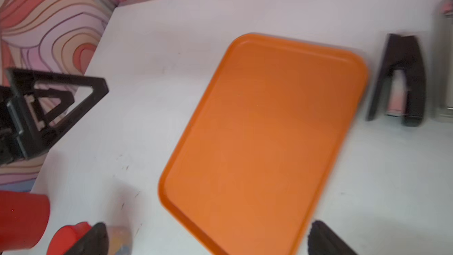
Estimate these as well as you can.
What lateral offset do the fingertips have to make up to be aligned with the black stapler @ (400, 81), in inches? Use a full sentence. Lining my fingers up with the black stapler @ (400, 81) takes a sideways move of 8.6 inches to the right.
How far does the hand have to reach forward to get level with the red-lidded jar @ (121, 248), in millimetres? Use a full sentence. In the gripper's forward direction, the gap from the tips to the red-lidded jar @ (121, 248) measures 169 millimetres.
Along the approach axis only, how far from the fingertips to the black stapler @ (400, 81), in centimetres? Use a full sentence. Ignoring sideways offset, the black stapler @ (400, 81) is ahead of the fingertips along the gripper's pointing direction by 18.6 centimetres.
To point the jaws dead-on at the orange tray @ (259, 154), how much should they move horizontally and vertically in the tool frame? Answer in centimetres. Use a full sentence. It's 6.9 centimetres to the right and 12.2 centimetres down in the gripper's frame.
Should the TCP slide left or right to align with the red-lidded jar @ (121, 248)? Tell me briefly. The red-lidded jar @ (121, 248) lies to the gripper's left.
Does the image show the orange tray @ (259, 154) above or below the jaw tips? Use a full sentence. The orange tray @ (259, 154) appears above the jaw tips in the image.
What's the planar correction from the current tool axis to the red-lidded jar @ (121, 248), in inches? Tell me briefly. Shift 5.7 inches to the left and 10.6 inches down.
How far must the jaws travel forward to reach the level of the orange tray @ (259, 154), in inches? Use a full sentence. The orange tray @ (259, 154) lies ahead of the gripper tips, along the gripper axis, by 8.1 inches.
